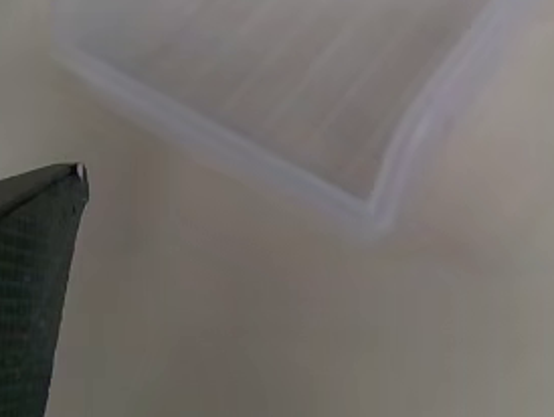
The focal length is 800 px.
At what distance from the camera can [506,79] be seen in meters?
0.21

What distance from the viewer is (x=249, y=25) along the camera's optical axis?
0.23 meters

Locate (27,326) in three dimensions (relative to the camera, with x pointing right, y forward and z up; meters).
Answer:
(-0.026, 0.084, -0.012)

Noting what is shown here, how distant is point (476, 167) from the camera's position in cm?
19.5

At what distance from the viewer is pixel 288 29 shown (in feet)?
0.76

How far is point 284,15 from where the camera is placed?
0.767ft

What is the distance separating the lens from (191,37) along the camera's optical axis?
0.758 ft

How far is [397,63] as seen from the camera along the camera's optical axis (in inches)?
8.65

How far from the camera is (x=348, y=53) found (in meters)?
0.22

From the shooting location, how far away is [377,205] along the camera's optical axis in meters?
0.19
